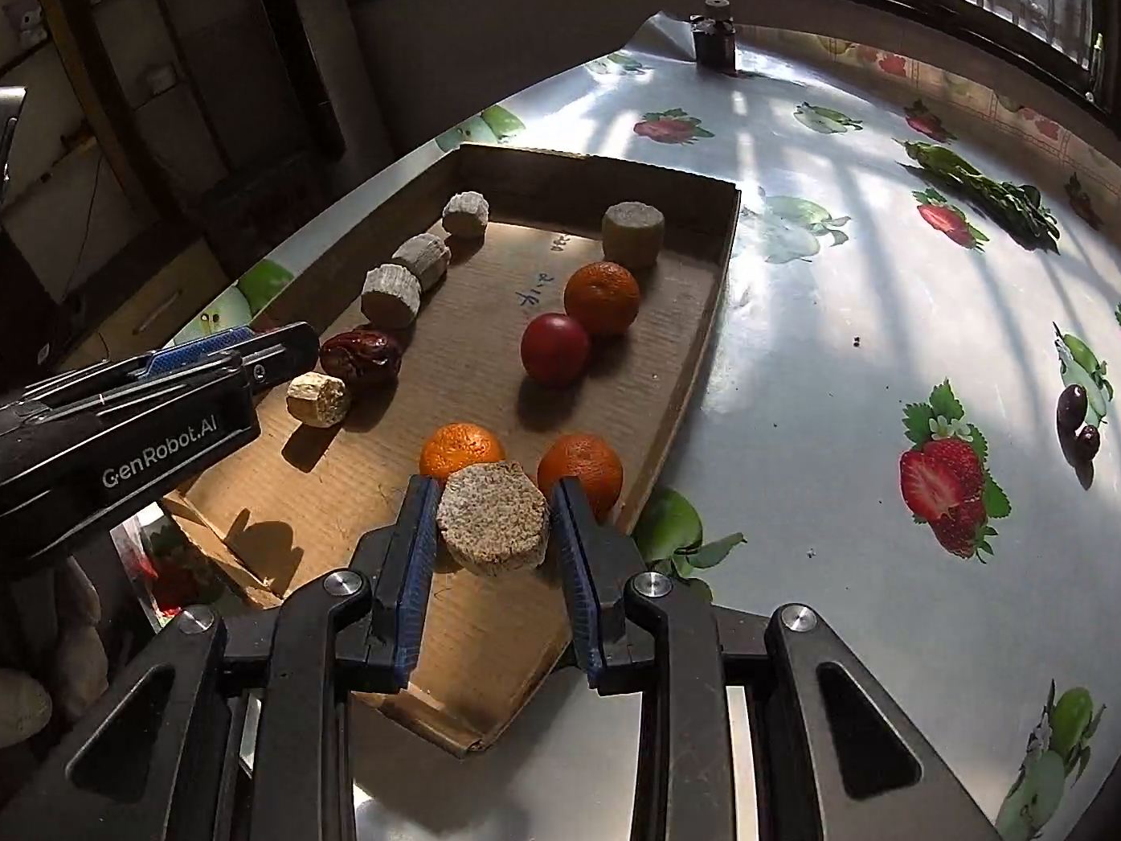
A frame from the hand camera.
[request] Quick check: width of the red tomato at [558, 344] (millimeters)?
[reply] 29 mm.
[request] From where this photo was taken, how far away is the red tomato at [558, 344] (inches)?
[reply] 8.0 in.
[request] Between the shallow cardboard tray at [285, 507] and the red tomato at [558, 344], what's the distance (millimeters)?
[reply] 141 mm.
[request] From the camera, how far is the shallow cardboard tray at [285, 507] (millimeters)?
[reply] 202 mm.
